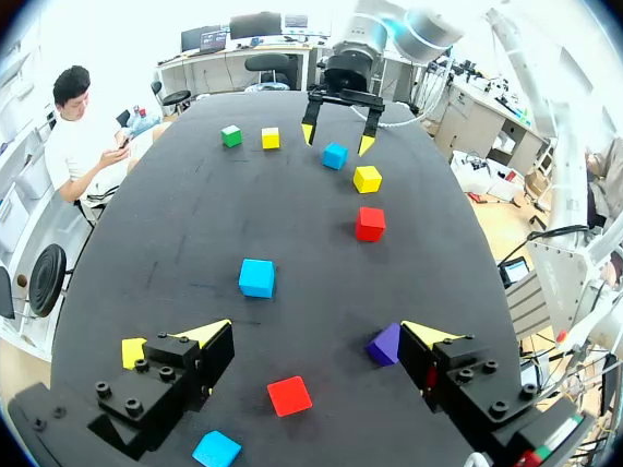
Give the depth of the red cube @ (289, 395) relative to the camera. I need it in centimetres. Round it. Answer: 15 cm
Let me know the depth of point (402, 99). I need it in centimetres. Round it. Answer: 240 cm
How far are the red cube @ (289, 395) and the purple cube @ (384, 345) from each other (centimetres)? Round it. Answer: 9 cm
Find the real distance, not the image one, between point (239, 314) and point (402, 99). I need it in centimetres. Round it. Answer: 307 cm
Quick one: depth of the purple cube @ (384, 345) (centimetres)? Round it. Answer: 18 cm
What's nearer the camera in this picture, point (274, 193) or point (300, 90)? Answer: point (274, 193)
